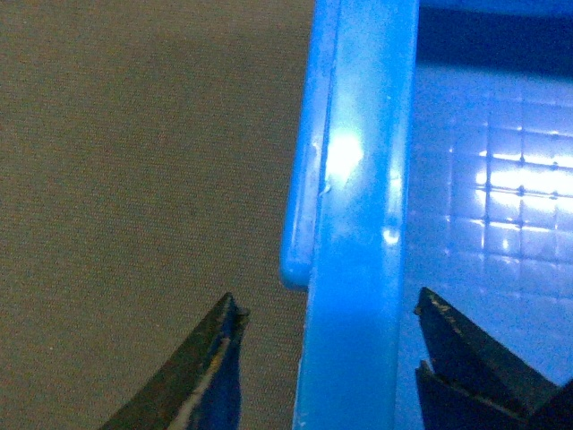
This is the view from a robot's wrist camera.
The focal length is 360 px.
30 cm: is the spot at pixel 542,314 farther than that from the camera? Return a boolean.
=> false
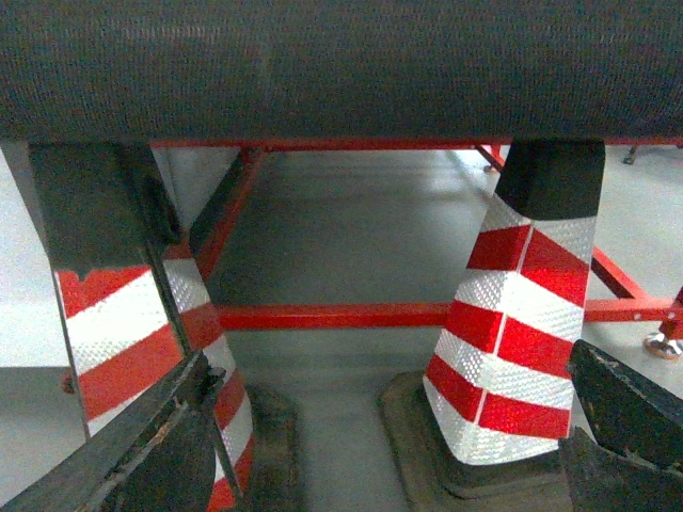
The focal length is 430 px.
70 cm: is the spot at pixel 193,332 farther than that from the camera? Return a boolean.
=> false
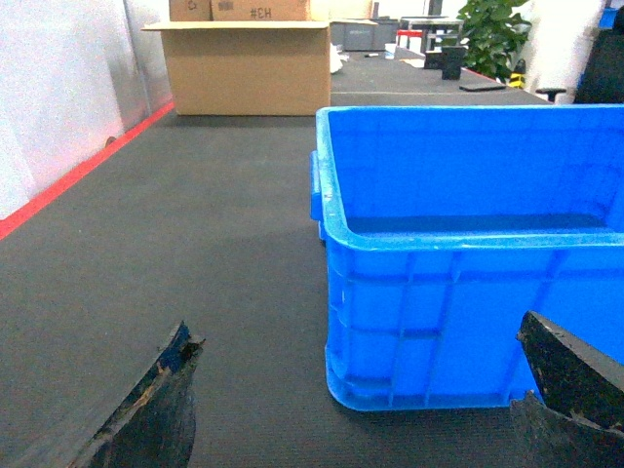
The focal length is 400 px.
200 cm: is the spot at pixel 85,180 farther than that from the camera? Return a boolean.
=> false
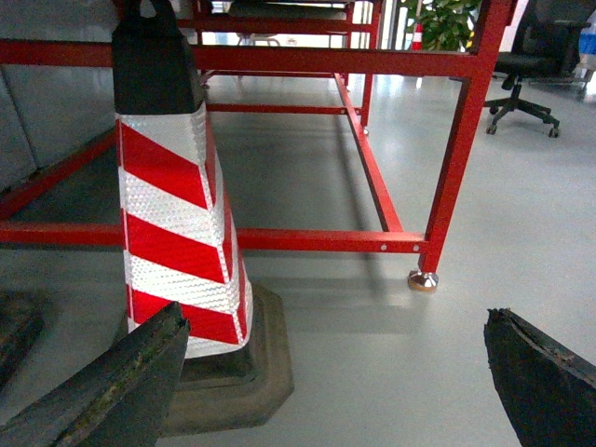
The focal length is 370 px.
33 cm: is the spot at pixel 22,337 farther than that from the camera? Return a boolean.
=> true
